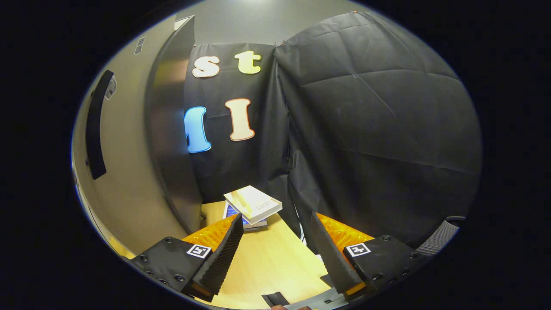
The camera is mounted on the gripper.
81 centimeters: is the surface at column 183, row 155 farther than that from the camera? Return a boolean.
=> false
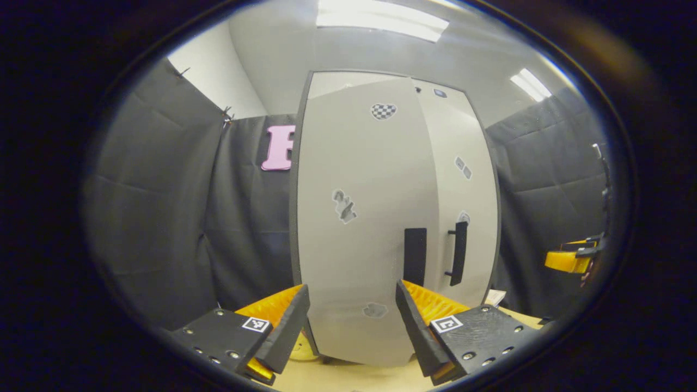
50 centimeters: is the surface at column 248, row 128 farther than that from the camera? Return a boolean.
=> true
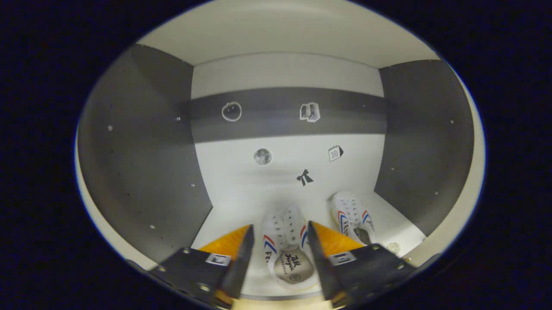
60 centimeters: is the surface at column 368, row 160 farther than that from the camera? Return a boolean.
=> false
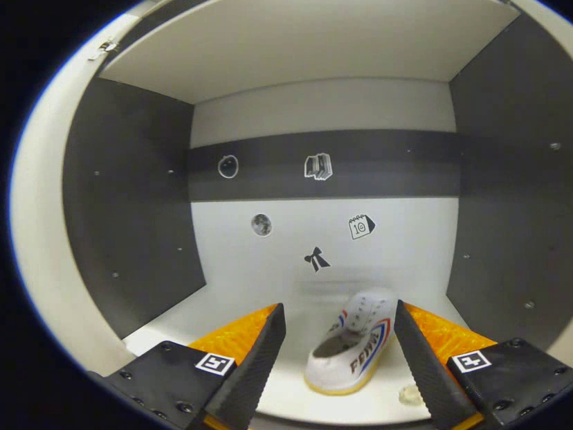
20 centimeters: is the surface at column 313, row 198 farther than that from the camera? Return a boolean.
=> true
